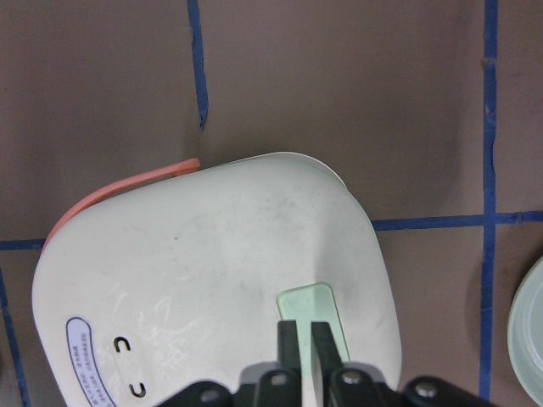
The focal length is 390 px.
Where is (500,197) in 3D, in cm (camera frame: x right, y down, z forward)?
(19.3, -0.3, 33.8)

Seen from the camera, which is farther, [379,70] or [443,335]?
[443,335]

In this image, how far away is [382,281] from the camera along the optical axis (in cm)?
18.8

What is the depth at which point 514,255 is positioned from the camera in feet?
1.136

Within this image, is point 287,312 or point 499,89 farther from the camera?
point 499,89

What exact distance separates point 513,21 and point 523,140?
96 mm

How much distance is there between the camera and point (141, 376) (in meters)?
0.194

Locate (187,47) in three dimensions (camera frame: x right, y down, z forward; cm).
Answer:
(-7.8, -13.5, 34.4)

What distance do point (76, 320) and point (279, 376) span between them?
12.6 cm

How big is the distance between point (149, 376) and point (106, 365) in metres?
0.023

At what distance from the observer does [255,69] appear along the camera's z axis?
13.43 inches

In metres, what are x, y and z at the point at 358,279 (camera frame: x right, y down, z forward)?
(0.038, 0.036, 0.181)

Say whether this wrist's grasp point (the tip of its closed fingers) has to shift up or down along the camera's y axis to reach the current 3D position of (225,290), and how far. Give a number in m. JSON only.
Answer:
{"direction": "up", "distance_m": 0.019}

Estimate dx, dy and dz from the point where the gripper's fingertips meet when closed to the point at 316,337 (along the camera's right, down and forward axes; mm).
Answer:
(4, -10, -15)

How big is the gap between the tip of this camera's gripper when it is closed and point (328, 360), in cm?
3.4

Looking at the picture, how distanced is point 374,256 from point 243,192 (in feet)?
0.228

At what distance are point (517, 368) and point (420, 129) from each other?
8.87 inches

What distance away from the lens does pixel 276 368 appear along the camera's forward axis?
120mm

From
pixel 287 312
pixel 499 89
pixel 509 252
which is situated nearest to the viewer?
pixel 287 312

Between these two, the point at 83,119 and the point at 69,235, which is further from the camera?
the point at 83,119

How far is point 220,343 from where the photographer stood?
185 mm

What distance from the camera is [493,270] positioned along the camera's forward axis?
0.351m

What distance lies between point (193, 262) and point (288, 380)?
8.3cm

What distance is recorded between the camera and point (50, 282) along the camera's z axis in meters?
0.192

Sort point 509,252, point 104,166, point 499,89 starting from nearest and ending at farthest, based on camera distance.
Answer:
point 499,89 < point 509,252 < point 104,166

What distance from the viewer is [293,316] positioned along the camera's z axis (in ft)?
0.590

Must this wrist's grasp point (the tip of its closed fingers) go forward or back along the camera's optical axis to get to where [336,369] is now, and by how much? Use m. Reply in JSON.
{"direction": "back", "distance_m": 0.039}
